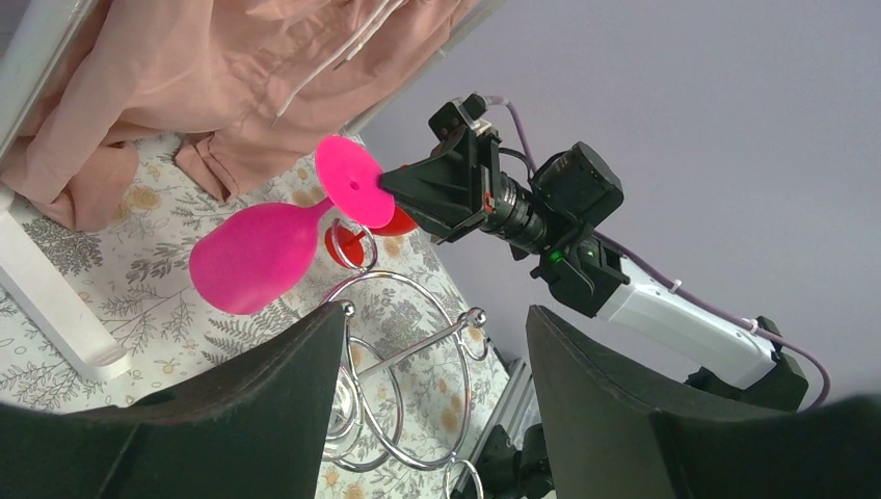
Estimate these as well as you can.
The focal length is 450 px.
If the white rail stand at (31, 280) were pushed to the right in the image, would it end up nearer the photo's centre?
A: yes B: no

A: yes

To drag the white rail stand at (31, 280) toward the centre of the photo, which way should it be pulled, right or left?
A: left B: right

B: right

